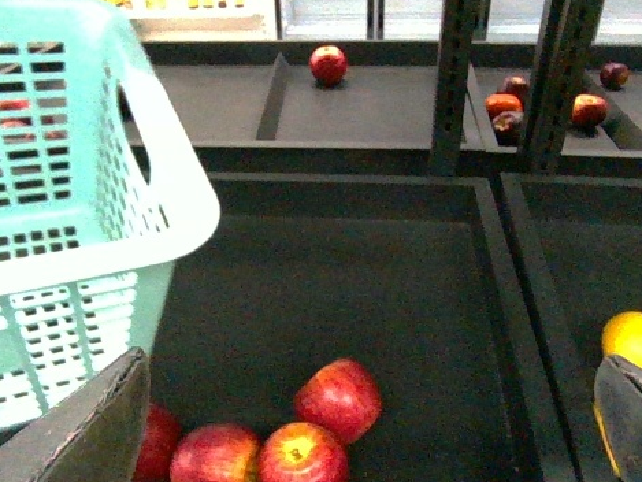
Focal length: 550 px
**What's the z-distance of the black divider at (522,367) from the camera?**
Approx. 52.7cm.

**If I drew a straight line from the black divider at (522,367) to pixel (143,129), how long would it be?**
Approx. 41.1cm.

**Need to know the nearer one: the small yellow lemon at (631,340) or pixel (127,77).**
Pixel (127,77).

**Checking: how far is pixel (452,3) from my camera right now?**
Approx. 73.5cm.

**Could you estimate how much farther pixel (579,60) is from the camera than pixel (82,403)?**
Approx. 67.9cm.

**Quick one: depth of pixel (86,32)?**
Approx. 42.3cm.

